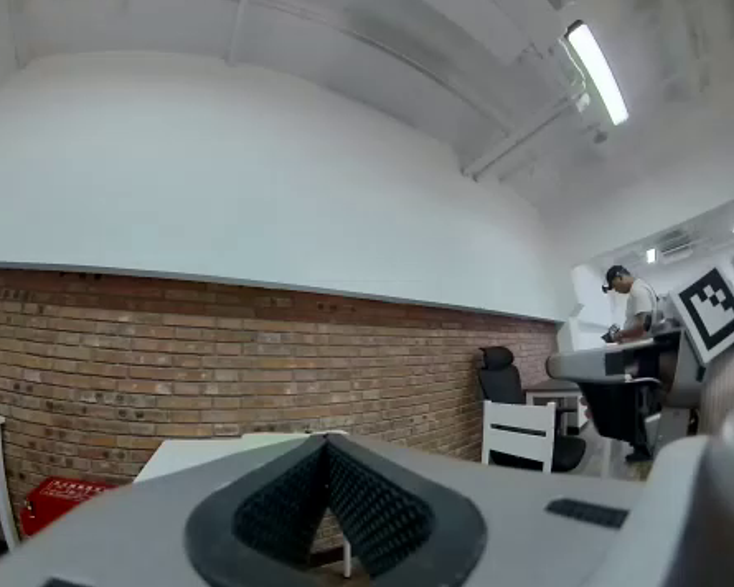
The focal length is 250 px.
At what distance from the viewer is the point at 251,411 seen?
0.927 m

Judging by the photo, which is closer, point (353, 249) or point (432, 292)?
point (353, 249)

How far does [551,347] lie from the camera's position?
2.727m

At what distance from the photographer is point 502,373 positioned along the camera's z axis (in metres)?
1.696

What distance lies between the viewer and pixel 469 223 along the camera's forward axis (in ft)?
6.490

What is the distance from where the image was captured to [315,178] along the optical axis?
4.180 feet

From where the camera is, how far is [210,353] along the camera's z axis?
2.967 feet

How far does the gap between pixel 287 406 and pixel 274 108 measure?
1.707 meters

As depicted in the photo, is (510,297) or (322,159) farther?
(510,297)

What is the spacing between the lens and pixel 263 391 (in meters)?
0.981

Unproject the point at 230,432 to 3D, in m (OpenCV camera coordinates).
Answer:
(-0.559, 0.592, 0.850)

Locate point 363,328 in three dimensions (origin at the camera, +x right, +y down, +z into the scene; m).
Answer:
(-0.016, 0.194, 1.357)

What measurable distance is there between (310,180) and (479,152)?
200.5cm

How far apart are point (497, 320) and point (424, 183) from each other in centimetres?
129.7

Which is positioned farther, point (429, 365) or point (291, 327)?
point (429, 365)

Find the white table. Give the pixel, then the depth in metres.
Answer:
[202, 455], 0.627 metres

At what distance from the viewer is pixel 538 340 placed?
2.534 m

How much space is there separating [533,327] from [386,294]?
83.76 inches
